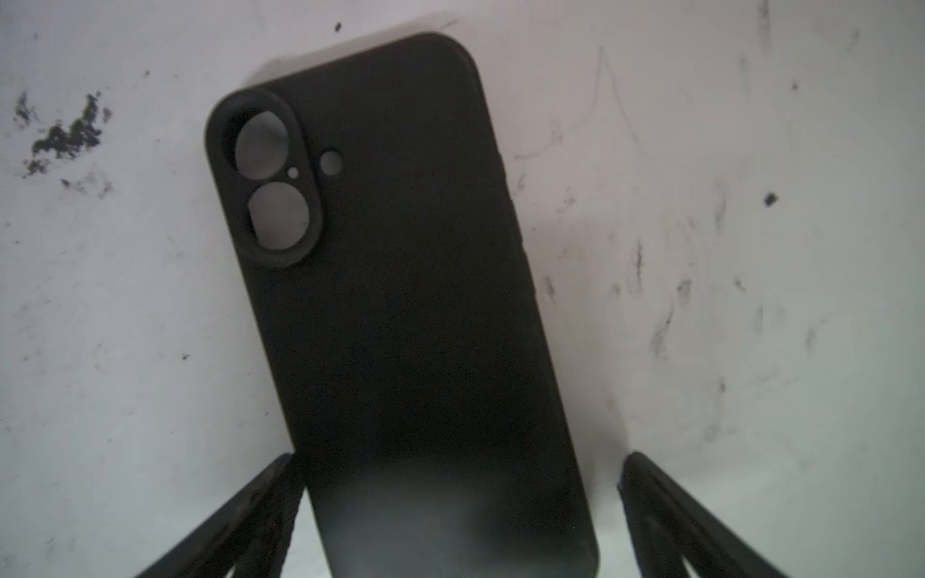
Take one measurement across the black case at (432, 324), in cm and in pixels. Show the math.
Physical size ≈ 7.4 cm
Endpoints: (270, 368), (535, 298)
Size in the image = √((535 − 270)² + (368 − 298)²) = 274 px
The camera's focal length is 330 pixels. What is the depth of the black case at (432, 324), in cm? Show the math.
Depth = focal length × physical size / size in the image = 330 × 7.4 / 274 = 8.9 cm
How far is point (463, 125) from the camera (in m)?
0.083
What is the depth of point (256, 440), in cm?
9.7
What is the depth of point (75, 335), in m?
0.096
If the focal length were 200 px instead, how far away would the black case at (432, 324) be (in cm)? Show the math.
Depth = focal length × physical size / size in the image = 200 × 7.4 / 274 = 5.4 cm
